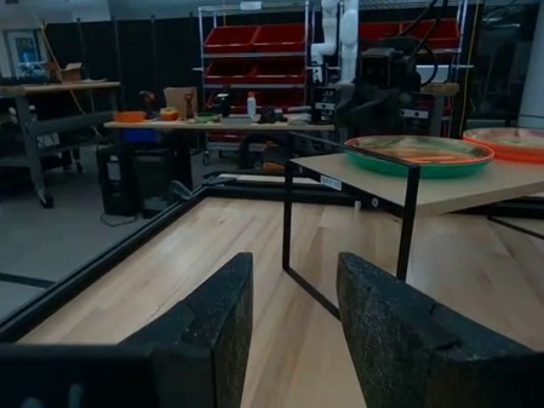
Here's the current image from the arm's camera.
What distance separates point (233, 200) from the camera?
Roughly 31.8 inches.
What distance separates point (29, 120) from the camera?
Roughly 131.0 inches.
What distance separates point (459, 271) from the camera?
Roughly 20.2 inches.
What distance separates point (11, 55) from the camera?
Roughly 170.1 inches.
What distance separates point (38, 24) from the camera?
Roughly 168.8 inches.
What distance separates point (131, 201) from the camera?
Roughly 130.7 inches.
